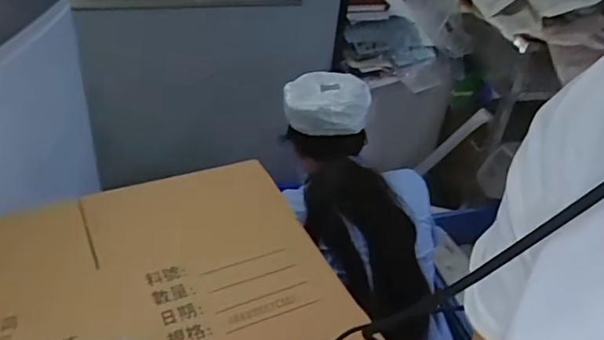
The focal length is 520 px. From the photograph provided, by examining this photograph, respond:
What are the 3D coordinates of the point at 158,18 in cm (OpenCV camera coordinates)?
(-30.1, -31.9, 108.4)

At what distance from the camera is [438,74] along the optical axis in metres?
1.401

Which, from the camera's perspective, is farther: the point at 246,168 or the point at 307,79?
the point at 307,79

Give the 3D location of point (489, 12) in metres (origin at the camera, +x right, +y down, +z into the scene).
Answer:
(0.470, -0.395, 1.294)

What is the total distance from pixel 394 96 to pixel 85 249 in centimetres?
93.8

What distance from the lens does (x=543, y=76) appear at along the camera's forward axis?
1.314m

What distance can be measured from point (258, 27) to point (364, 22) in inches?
10.33

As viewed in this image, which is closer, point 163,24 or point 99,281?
point 99,281

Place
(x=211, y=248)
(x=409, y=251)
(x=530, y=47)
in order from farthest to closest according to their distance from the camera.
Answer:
(x=530, y=47)
(x=409, y=251)
(x=211, y=248)

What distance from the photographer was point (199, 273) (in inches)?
24.99

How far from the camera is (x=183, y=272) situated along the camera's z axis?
63.1cm

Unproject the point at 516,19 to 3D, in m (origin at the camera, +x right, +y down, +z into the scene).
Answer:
(0.530, -0.371, 1.272)

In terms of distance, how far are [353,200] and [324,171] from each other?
0.301ft

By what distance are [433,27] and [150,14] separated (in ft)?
2.379

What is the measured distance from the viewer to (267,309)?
0.606 m

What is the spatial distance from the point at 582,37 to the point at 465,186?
0.498 meters

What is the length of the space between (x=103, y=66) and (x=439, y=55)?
2.818 ft

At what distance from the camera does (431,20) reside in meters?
1.358

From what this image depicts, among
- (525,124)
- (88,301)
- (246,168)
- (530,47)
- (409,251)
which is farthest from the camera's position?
(525,124)

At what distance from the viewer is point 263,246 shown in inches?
26.30

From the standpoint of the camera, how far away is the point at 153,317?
58.5cm

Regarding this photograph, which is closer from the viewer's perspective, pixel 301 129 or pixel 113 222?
pixel 113 222

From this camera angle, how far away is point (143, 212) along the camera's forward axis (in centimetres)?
67.7
